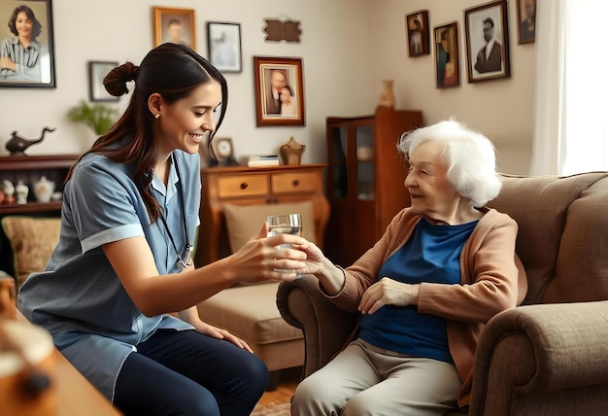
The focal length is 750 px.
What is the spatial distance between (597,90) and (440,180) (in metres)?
1.84

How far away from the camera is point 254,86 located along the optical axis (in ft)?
16.6

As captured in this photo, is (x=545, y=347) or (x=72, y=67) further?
(x=72, y=67)

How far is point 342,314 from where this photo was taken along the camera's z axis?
2283 mm

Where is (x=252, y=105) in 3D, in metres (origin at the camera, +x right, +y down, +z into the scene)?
(-0.35, -0.69, 5.08)

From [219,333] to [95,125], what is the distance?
2.81m

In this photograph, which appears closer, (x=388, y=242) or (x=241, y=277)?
(x=241, y=277)

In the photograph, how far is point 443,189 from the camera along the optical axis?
2.16m

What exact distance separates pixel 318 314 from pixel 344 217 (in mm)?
2865

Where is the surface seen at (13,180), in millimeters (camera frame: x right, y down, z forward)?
(-1681, -160, 4332)

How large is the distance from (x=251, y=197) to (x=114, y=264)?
3026 mm

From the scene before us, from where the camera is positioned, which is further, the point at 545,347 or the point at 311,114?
the point at 311,114

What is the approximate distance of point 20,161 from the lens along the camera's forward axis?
4.10 metres

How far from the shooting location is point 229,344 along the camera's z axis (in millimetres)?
1908

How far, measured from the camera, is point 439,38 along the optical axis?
4.69 meters

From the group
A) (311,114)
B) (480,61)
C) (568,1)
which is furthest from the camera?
(311,114)

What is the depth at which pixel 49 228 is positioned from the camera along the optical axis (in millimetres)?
4105

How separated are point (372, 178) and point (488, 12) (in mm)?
1222

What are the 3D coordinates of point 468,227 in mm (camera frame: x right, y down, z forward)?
(467, 56, 2127)

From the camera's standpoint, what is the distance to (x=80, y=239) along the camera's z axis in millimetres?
1728

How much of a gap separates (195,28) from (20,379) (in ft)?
14.6

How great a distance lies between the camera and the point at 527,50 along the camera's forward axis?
13.5ft

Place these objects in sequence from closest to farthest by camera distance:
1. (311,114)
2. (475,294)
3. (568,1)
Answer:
(475,294) → (568,1) → (311,114)
